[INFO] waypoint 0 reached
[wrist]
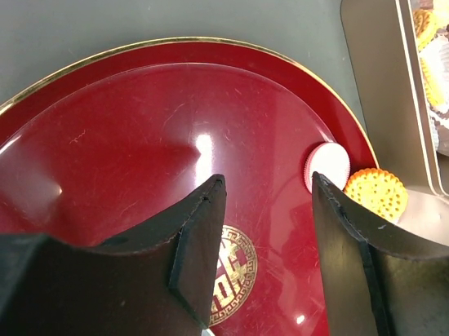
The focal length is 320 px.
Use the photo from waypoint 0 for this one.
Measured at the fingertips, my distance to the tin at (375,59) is 15.6 centimeters.
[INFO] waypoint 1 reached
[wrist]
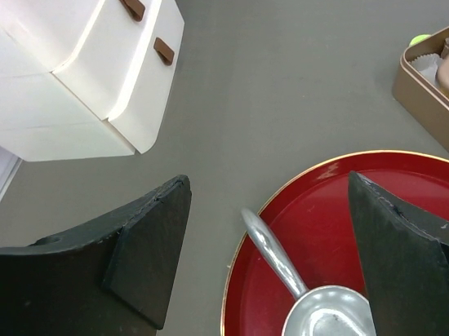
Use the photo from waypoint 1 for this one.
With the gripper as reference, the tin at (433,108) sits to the right.
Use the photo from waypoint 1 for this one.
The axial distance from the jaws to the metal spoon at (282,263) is 1.4 centimeters.
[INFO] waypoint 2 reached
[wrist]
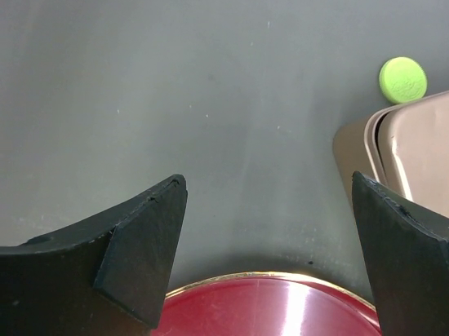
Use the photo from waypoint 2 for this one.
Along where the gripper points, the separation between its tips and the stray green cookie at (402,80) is 14.4 centimeters.
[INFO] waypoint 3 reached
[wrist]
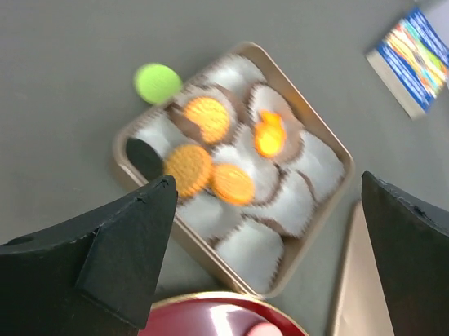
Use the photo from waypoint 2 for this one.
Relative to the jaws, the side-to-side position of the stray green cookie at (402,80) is 12.1 centimeters right.
